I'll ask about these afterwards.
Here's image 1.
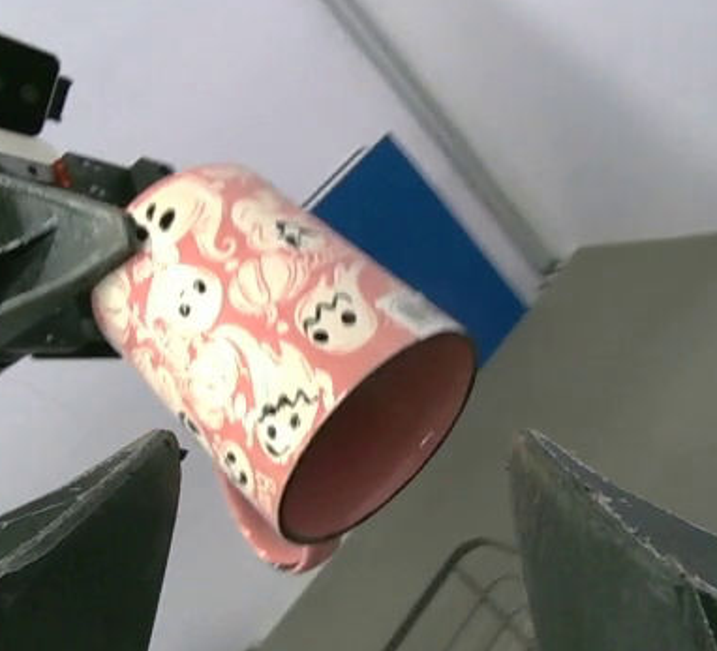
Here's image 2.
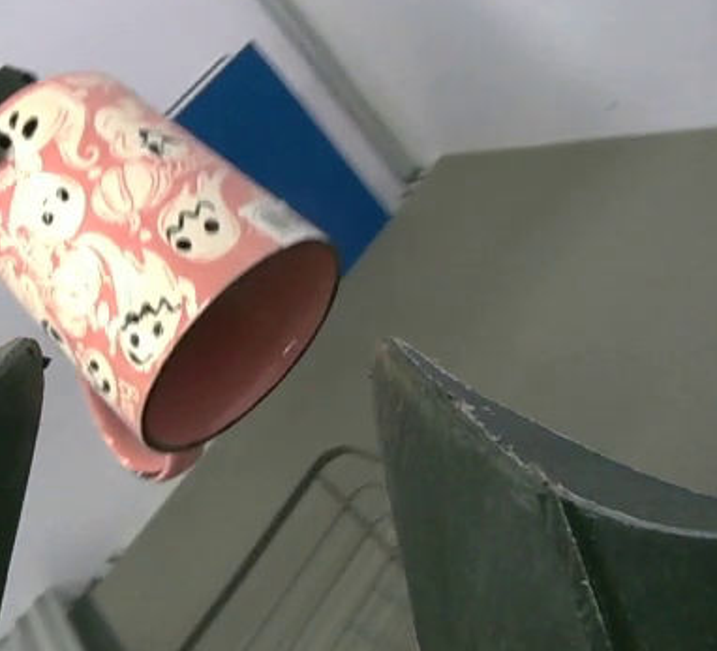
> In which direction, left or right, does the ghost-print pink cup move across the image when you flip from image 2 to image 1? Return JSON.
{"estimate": "right"}
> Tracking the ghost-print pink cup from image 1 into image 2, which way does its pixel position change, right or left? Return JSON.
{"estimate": "left"}
